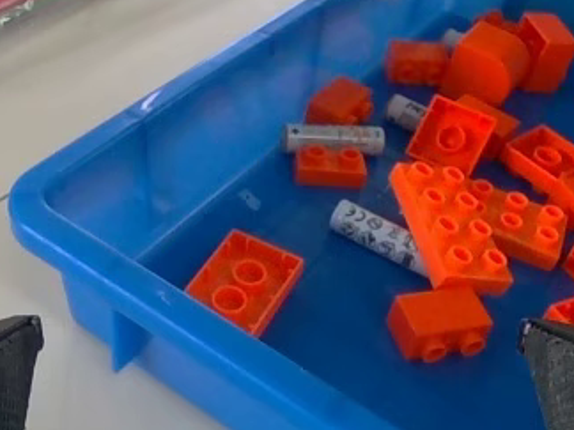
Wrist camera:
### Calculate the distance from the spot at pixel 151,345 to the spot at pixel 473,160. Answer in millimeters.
It comes to 172 millimeters.

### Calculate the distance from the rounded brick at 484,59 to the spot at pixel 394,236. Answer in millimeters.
It comes to 126 millimeters.

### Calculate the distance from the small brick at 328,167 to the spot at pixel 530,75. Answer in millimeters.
It comes to 144 millimeters.

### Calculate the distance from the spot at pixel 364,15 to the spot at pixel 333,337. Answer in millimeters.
It comes to 173 millimeters.

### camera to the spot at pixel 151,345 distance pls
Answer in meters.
It's 0.211 meters away.

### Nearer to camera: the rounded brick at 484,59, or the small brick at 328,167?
The small brick is the nearer one.

